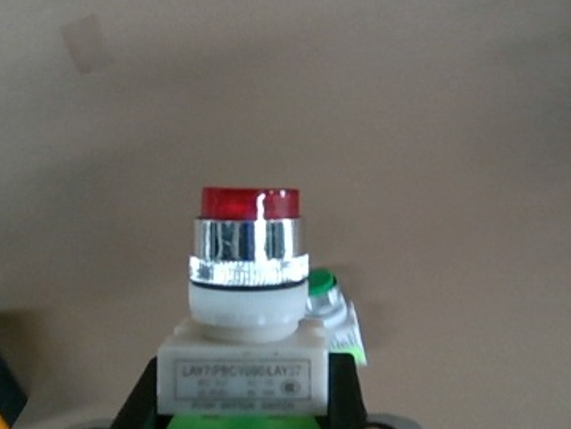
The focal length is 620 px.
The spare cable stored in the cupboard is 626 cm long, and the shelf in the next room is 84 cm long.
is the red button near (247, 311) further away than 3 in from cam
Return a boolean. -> True
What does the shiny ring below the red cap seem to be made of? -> It seems to be made of chrome-like metal.
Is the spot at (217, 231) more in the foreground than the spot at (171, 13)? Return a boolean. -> True
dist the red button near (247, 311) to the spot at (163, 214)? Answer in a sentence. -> As the crow flies, the red button near (247, 311) to the spot at (163, 214) is 9.6 in.
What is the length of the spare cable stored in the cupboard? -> 626 cm
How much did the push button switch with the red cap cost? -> Can't tell from the photo.
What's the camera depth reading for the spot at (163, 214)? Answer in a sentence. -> From the lens, the spot at (163, 214) is about 14.9 in away.
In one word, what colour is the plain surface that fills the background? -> Brown
